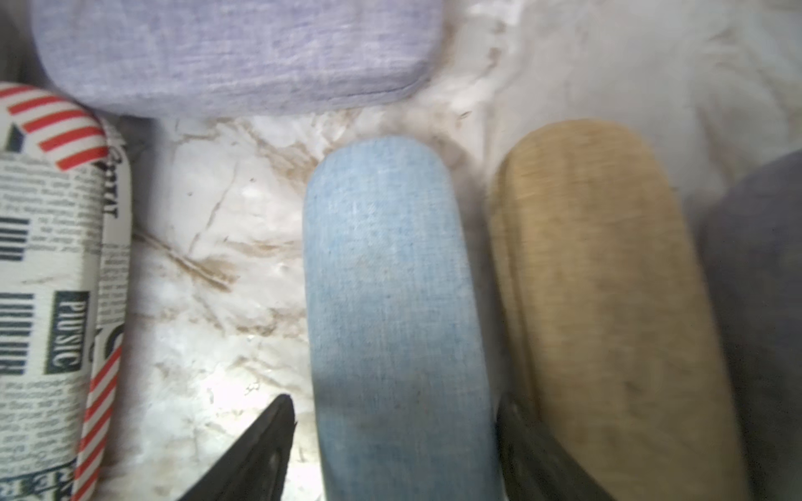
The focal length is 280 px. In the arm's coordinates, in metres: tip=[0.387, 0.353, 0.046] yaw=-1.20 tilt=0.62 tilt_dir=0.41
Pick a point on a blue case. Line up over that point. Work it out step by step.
Blue case: at (385, 260)
Spot straight below the gripper: (396, 409)
Error right in the picture ~ -0.004 m
Error up in the picture ~ 0.045 m
Picture right, in the arm's axes = (cos(yaw), sin(yaw)) = (cos(-1.20), sin(-1.20)) = (0.362, -0.932)
Picture up, in the arm's axes = (-sin(yaw), cos(yaw)) = (0.932, 0.362)
Move = error right * picture right + error up * picture up = -0.004 * (0.362, -0.932) + 0.045 * (0.932, 0.362) = (0.040, 0.020) m
New position = tip + move = (0.387, 0.353) + (0.040, 0.020) = (0.427, 0.373) m
Length of the move = sqrt(0.040**2 + 0.020**2) = 0.045 m
Lined up before moving (within 0.02 m)? 0.045 >= 0.02, so no
